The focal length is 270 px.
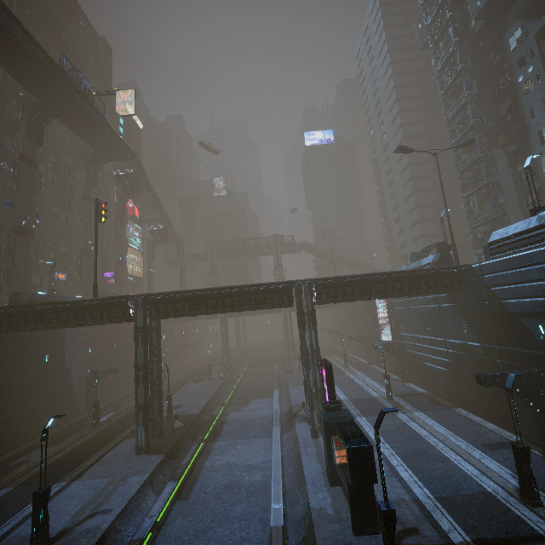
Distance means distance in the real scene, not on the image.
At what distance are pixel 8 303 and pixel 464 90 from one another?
57.9m

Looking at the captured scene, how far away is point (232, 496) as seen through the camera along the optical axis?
16.6m

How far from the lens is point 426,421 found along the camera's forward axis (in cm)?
2214

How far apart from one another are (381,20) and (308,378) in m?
78.9

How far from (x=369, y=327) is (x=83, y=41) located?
81.3 m

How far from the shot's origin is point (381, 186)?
68.7m

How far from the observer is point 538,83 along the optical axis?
28781mm

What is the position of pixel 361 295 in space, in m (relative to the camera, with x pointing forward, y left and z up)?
(22.55, -7.36, -1.87)

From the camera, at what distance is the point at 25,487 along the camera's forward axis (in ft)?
58.0

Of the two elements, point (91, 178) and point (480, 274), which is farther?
point (91, 178)

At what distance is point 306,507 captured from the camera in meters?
14.0

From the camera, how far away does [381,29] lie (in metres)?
61.7

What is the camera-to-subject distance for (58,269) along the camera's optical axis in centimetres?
4438

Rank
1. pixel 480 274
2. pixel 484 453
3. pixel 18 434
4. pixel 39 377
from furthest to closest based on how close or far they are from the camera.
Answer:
pixel 39 377 → pixel 18 434 → pixel 480 274 → pixel 484 453

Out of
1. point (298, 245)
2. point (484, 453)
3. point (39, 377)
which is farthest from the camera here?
point (298, 245)

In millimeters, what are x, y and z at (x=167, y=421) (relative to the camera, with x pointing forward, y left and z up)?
(27344, 10553, -14996)

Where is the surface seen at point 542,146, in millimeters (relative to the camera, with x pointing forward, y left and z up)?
(28891, -28575, 13317)

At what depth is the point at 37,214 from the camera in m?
35.1

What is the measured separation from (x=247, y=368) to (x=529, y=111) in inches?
2309

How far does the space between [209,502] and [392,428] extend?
46.4 ft

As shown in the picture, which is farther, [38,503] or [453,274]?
[453,274]

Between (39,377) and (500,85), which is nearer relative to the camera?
(39,377)

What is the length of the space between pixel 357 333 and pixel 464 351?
100 feet
